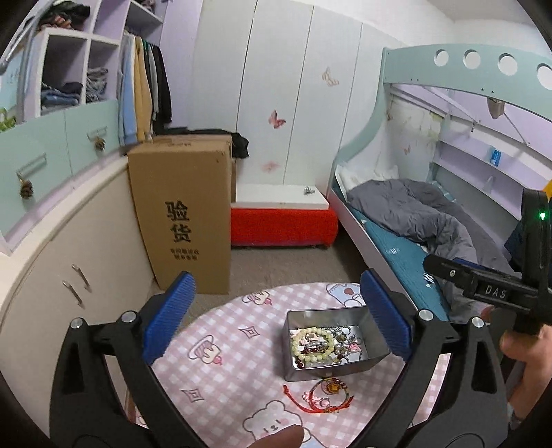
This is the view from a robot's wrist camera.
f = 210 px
### What's farther from the viewpoint: the pink checked cartoon-bear cloth near x=221, y=365 or the grey quilt near x=414, y=214? Answer in a sentence.
Between the pink checked cartoon-bear cloth near x=221, y=365 and the grey quilt near x=414, y=214, the greater distance from the camera belongs to the grey quilt.

### What's farther from the viewpoint: the grey rectangular metal tin near x=374, y=336 or the surface at x=356, y=38? Answer in a sentence.
Between the grey rectangular metal tin near x=374, y=336 and the surface at x=356, y=38, the greater distance from the camera belongs to the surface at x=356, y=38.

### What's farther from the viewpoint: the surface at x=322, y=305 or the surface at x=265, y=221? Answer in a sentence.
Between the surface at x=322, y=305 and the surface at x=265, y=221, the greater distance from the camera belongs to the surface at x=265, y=221.

